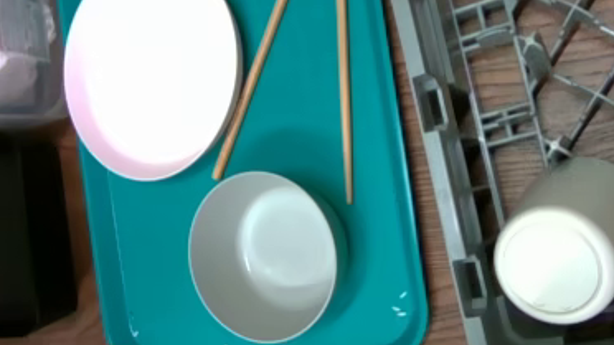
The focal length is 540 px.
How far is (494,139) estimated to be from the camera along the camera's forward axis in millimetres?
339

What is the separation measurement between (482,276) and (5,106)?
40.6 cm

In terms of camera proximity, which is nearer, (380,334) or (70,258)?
(380,334)

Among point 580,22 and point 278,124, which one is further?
point 278,124

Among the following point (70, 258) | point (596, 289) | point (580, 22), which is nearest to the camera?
point (596, 289)

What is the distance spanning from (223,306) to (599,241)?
27.5 cm

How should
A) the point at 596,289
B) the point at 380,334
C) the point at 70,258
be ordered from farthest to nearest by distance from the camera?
the point at 70,258
the point at 380,334
the point at 596,289

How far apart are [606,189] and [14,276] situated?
22.06 inches

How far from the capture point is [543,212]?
22.7cm

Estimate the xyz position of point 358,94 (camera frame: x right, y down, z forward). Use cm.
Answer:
(3.9, -5.6, 39.0)

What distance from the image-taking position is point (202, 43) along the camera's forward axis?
1.492 feet

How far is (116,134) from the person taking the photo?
1.637 feet

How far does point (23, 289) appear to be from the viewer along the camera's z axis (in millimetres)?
574

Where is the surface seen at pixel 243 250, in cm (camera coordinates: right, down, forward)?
(-4.8, 6.1, 43.4)

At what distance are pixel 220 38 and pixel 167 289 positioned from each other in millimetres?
219

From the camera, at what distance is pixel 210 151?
1.497ft

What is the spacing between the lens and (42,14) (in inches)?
20.37

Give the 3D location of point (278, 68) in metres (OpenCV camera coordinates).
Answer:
(-0.020, -0.080, 0.424)

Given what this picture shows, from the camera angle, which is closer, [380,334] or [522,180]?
[522,180]

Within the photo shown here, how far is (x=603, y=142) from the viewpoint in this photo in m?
0.308

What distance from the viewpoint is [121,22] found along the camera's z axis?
49.4cm

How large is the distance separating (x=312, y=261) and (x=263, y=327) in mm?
59

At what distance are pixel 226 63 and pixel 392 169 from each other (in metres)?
0.161
